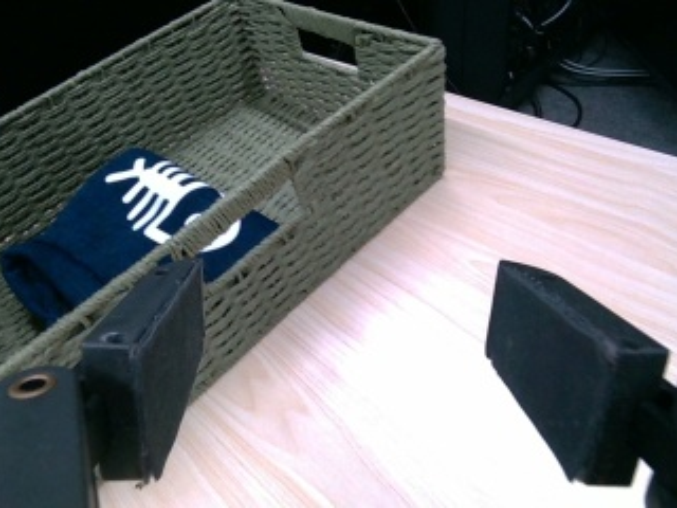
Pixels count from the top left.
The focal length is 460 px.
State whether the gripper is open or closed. Open, with its jaws apart.
Note to self: check how much farther point 37,324 is from the camera than point 358,464. Use m. No need to be exact. Just the number. 0.10
How far apart, point to point, are the basket @ 362,136 and point 34,252 (m)? No need to be exact. Just the number. 0.27
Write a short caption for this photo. A robot gripper reaches over a wood-grain table beside a woven basket holding a navy cloth with a white fishbone print.
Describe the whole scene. A grey-green woven basket with cut-out handles sits on a pale wood-grain table, and a dark navy cloth with a white fish-skeleton design lies inside it. Two black gripper fingers are in the foreground, with the left one next to the basket and the right one over the bare tabletop. The background is dark, with some cables visible at the upper right.
